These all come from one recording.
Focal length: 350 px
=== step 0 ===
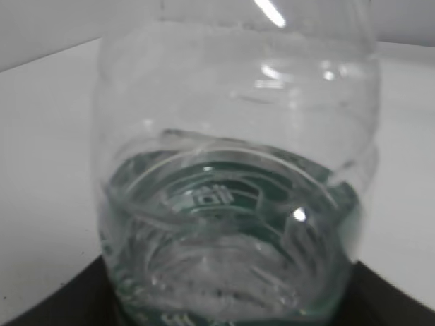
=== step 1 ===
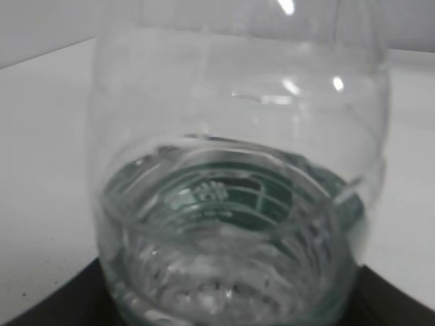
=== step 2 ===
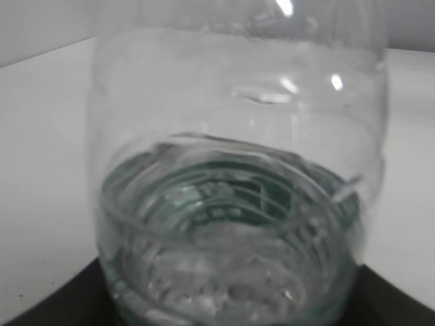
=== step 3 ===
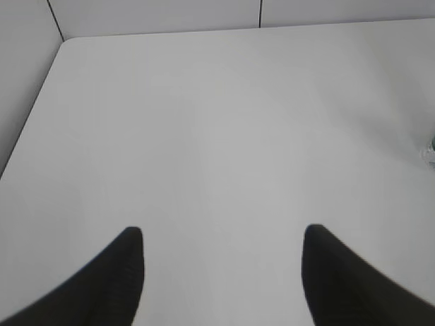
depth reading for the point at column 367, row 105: 52.5 centimeters.
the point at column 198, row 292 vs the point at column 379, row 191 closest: The point at column 198, row 292.
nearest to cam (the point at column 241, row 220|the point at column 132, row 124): The point at column 241, row 220.
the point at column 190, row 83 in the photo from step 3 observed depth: 57.6 centimeters.
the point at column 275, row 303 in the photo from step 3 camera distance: 34.3 centimeters.
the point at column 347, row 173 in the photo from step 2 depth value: 25.1 centimeters.
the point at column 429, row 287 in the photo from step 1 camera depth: 16.9 centimeters.
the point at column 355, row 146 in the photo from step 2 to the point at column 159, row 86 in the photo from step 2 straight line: 20.0 centimeters.
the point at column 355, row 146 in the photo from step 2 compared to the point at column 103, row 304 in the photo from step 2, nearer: The point at column 103, row 304 in the photo from step 2.
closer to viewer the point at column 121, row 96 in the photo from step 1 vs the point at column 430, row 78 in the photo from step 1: The point at column 121, row 96 in the photo from step 1.
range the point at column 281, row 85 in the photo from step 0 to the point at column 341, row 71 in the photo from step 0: 9.5 centimeters.
